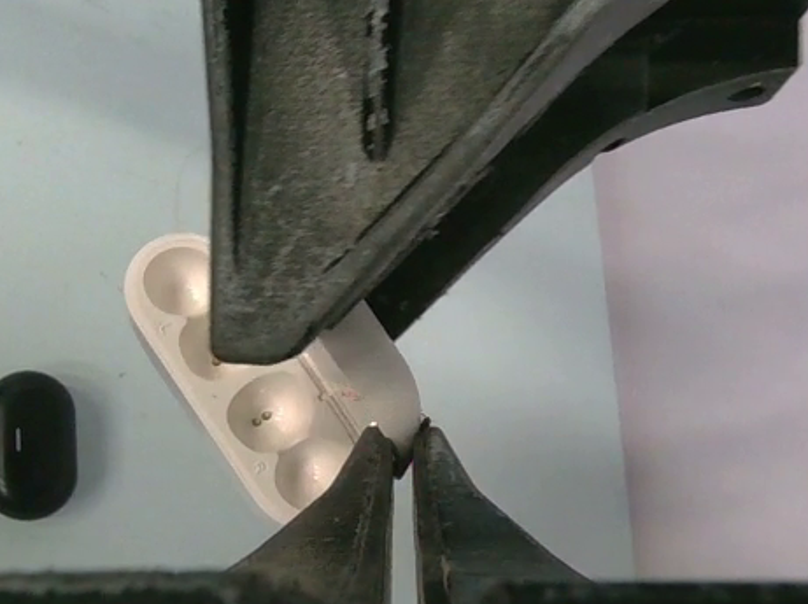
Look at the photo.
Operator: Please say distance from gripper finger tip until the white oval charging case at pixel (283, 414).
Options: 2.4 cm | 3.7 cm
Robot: 2.4 cm
